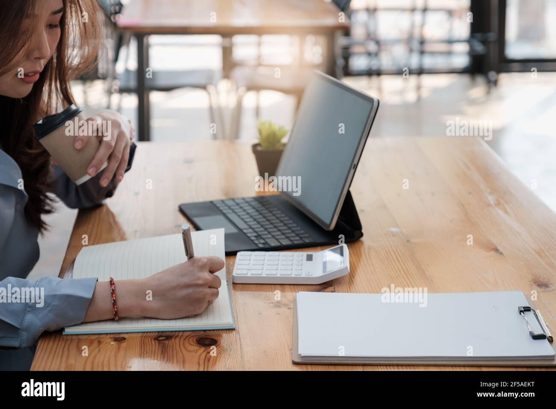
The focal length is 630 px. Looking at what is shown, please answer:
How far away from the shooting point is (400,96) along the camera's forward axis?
15.9 feet

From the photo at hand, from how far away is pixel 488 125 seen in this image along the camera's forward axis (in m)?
4.10

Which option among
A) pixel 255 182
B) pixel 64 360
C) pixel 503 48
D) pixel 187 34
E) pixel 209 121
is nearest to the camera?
pixel 64 360

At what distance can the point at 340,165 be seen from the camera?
1.11m

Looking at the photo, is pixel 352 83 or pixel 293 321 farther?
pixel 352 83

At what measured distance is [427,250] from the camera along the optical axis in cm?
108

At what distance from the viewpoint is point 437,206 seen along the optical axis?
1268mm

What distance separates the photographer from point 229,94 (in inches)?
184

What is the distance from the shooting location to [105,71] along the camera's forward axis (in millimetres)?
4246

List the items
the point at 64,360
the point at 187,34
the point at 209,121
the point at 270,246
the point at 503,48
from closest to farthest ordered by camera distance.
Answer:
the point at 64,360
the point at 270,246
the point at 187,34
the point at 209,121
the point at 503,48

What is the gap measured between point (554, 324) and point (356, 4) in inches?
181

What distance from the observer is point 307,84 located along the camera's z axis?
131 cm

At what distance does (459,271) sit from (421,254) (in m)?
0.08

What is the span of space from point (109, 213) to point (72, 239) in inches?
5.3

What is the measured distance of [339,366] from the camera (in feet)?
2.53

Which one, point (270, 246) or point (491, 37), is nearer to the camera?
point (270, 246)

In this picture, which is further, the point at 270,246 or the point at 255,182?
the point at 255,182

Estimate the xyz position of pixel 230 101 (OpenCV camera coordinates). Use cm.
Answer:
(-35, -75, 460)

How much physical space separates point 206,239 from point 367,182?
468 millimetres

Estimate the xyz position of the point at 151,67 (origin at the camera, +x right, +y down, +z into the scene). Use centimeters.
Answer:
(-93, -101, 468)

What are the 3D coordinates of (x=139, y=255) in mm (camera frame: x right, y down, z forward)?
(-227, 83, 1037)

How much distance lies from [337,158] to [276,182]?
0.80ft

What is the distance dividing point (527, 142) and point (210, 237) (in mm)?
3190
